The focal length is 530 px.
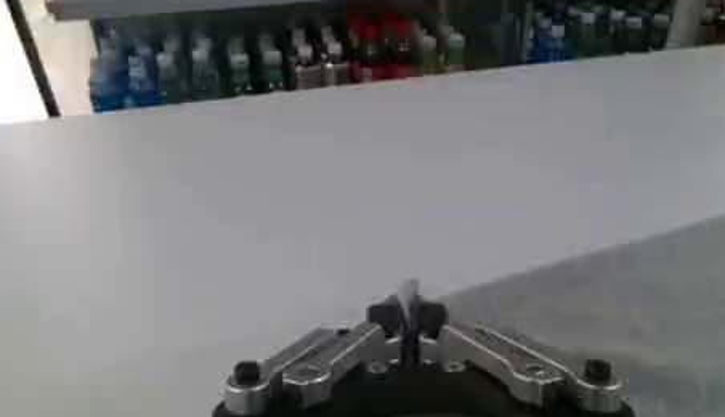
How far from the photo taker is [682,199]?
0.29 metres

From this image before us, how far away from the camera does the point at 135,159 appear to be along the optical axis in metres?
0.35

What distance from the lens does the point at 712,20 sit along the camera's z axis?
132.9 cm

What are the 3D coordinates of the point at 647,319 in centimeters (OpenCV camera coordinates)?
(12.0, 4.7, 22.1)

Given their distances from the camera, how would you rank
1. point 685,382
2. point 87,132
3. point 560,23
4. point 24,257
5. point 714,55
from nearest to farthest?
point 685,382 → point 24,257 → point 87,132 → point 714,55 → point 560,23

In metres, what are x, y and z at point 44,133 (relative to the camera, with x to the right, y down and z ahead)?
(-0.229, -0.054, 0.381)

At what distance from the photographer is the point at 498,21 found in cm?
114.2

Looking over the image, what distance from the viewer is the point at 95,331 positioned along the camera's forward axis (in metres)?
0.23

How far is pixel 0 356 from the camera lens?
0.22m

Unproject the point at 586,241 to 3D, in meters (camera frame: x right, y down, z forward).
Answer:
(0.113, 0.017, 0.265)

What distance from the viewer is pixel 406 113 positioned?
1.286 feet

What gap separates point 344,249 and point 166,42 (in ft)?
3.68

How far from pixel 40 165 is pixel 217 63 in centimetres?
88.9

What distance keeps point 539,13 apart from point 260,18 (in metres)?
0.73

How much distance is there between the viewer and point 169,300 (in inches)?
9.49

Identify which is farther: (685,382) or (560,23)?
(560,23)

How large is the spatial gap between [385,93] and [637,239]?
0.742 ft

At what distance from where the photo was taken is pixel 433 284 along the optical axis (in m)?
0.24

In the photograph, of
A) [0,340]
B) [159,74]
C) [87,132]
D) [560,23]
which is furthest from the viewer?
[560,23]

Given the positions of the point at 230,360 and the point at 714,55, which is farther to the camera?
the point at 714,55

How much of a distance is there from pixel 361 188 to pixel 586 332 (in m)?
0.15

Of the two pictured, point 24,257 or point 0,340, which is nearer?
point 0,340

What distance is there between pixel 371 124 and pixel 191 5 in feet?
2.75
